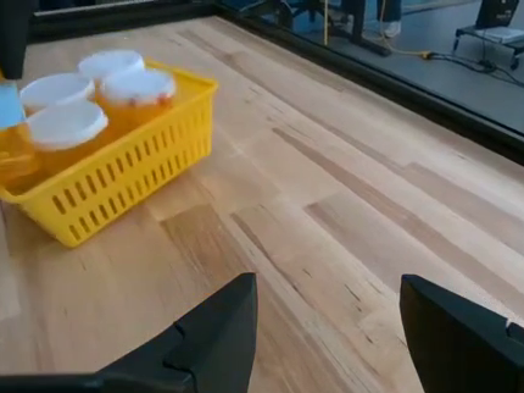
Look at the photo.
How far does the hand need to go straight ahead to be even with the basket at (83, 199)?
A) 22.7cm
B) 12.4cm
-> B
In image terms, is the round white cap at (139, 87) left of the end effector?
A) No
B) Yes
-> B
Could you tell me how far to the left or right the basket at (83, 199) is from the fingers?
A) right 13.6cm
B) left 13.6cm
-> B
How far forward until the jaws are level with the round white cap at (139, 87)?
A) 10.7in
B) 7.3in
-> B
